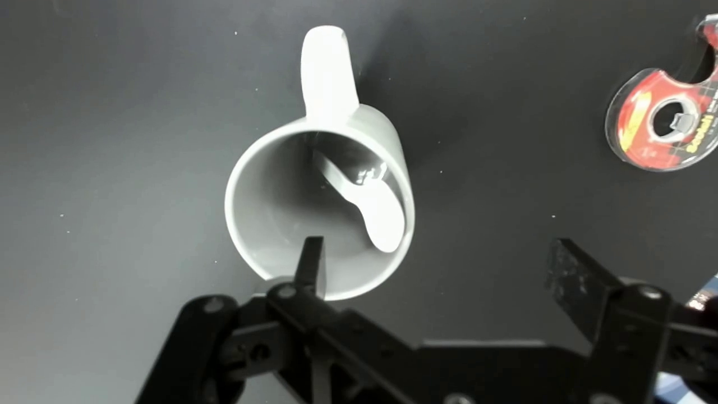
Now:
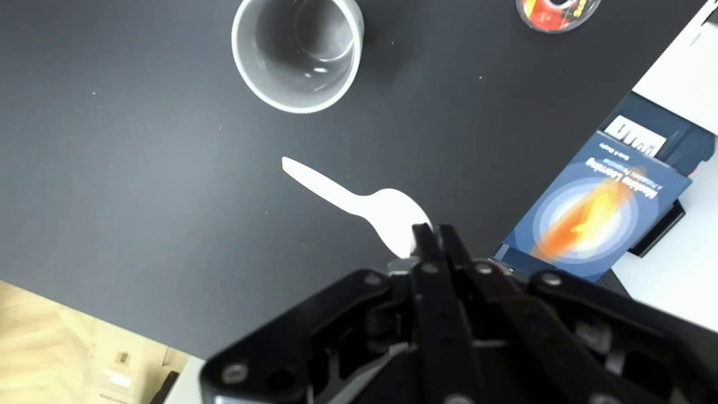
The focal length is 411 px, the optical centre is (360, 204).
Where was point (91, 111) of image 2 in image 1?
[62, 241]
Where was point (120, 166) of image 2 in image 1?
[93, 304]
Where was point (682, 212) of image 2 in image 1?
out of view
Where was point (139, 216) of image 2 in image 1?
[112, 362]
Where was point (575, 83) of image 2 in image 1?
[681, 228]
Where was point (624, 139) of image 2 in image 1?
hidden
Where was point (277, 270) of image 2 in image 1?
out of view
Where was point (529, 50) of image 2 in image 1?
[621, 187]
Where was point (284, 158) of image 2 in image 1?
hidden
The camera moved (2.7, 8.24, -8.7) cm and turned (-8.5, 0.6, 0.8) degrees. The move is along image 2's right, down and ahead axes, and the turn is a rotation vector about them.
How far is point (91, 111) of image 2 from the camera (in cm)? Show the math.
In image 1: (62, 241)
Lens distortion: small
Corrected for the turn = (62, 241) rotated by (8.5, -0.6, -0.8) degrees = (56, 184)
Shift in y = 184 - 111 = 73 px
Pixels from centre = 184 - 204 = -20 px
Depth = (focal length × move down - pixels from centre × move ahead) / shift = (411 × 8.24 - (-20) × (-8.7)) / 73 = (3386.64 - 174) / 73 = 3212.64 / 73 = 44.0 cm
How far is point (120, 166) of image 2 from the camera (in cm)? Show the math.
In image 1: (93, 304)
Lens distortion: small
Corrected for the turn = (93, 304) rotated by (8.5, -0.6, -0.8) degrees = (95, 245)
Shift in y = 245 - 166 = 79 px
Pixels from centre = 245 - 204 = 41 px
Depth = (focal length × move down - pixels from centre × move ahead) / shift = (411 × 8.24 - 41 × (-8.7)) / 79 = (3386.64 - (-356.7)) / 79 = 3743.34 / 79 = 47.4 cm
